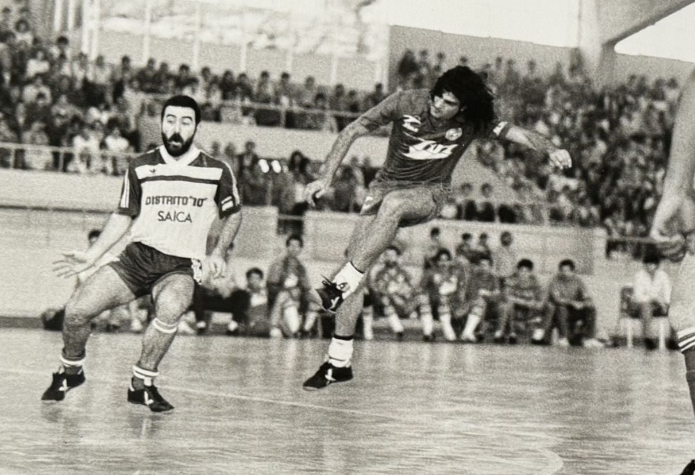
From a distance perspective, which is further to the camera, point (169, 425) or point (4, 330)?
point (4, 330)

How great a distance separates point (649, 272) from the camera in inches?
1058

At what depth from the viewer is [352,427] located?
28.0ft

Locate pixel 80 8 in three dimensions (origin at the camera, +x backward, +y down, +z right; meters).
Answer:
(-33.35, -5.16, -6.02)

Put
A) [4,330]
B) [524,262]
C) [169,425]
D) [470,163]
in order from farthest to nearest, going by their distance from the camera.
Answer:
[470,163] → [524,262] → [4,330] → [169,425]

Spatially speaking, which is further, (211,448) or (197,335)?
(197,335)

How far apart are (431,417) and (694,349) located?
3.63 m

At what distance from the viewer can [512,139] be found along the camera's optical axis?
31.9 ft

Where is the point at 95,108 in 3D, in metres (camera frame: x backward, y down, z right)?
(-27.04, -2.36, -4.61)

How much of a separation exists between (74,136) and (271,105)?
5.70 m

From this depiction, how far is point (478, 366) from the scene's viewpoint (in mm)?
16413

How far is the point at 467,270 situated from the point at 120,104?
761 cm

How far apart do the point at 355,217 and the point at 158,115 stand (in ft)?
15.6

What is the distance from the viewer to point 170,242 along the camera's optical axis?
921 centimetres

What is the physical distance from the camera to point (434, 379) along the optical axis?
535 inches

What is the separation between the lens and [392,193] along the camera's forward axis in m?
10.2

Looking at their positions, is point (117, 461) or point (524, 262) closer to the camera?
point (117, 461)

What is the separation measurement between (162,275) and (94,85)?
62.7 feet

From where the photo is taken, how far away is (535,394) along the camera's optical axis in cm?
1230

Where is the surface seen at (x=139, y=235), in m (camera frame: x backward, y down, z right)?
(-9.22, -0.01, -1.30)

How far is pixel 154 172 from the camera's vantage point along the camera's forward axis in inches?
367

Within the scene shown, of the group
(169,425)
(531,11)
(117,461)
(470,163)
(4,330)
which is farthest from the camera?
(531,11)

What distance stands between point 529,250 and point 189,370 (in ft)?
51.4
